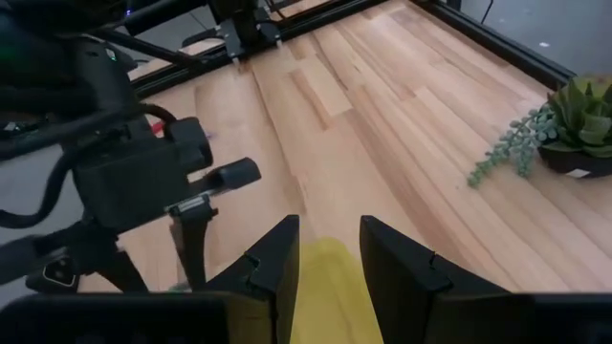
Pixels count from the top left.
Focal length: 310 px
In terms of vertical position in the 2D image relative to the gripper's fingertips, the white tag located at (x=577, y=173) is further up.
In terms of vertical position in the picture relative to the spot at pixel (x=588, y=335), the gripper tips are further up.
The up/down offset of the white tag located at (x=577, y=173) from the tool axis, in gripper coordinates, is 5.9 centimetres down.
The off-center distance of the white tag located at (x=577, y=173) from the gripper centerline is 28.4 centimetres to the right.
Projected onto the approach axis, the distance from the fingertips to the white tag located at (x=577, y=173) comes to 21.5 centimetres.
